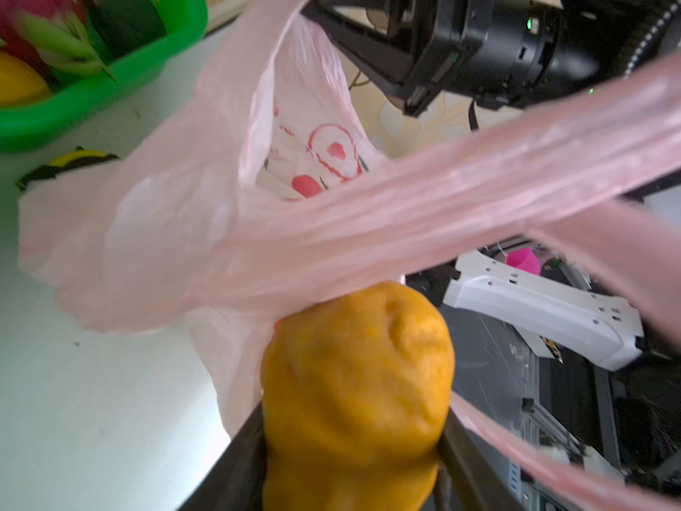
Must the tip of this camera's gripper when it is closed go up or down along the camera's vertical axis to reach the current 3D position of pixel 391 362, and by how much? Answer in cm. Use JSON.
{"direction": "up", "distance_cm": 2.6}

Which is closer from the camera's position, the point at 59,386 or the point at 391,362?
the point at 391,362

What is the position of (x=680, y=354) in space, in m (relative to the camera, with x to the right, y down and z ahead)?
(0.333, 0.091, 0.261)

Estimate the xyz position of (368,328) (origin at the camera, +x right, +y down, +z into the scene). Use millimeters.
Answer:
(8, 18, 76)

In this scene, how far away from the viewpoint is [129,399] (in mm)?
264

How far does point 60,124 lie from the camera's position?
0.217m

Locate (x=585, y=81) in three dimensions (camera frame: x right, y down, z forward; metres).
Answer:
(0.150, -0.099, 0.166)

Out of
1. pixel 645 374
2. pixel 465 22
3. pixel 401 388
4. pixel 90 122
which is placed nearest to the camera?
pixel 401 388

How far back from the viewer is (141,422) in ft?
0.868

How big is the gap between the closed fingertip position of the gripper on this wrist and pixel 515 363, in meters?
0.713

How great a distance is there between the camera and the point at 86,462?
0.240 metres

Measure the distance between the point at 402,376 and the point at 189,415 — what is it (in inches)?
11.57

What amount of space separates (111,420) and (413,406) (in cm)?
30.0

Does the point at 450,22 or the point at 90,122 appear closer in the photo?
the point at 450,22

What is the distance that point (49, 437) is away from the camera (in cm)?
23.3

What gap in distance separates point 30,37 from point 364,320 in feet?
1.025

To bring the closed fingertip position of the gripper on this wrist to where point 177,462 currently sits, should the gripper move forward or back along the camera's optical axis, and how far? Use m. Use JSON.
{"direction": "forward", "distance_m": 0.177}

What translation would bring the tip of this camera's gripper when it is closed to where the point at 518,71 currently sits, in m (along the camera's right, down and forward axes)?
(0.104, -0.154, 0.072)

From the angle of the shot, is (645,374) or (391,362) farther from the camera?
(645,374)

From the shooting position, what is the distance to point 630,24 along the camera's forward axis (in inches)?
6.13

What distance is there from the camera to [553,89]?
6.70 inches

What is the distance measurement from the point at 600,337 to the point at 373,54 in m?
0.332

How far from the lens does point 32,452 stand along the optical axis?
0.226m

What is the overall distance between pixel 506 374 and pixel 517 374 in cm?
4.8

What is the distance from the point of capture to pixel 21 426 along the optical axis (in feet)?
0.745

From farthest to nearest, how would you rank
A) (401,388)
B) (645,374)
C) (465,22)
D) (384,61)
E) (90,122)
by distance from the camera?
(90,122) → (645,374) → (384,61) → (465,22) → (401,388)

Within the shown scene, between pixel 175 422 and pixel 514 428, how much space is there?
0.635 meters
